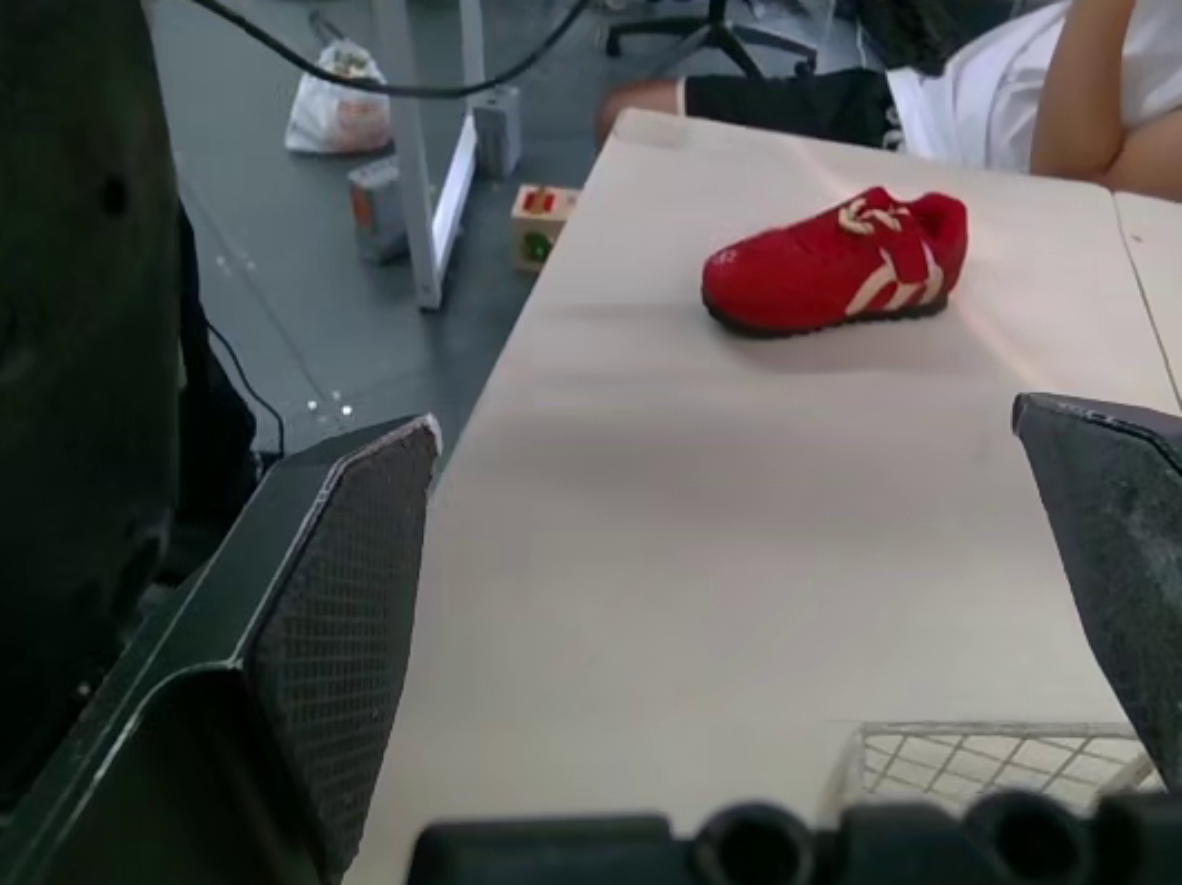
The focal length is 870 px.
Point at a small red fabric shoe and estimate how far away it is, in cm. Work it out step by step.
Location: (879, 257)
Endpoints: (703, 280), (966, 243)
Size in the image = √((966 - 703)² + (280 - 243)²) = 266 px
Physical size ≈ 15.2 cm
Distance = focal length × physical size / size in the image = 870 × 15.2 / 266 = 49.7 cm
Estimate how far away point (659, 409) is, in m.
0.45
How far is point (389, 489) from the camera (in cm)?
8.4
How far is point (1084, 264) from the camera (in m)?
0.58
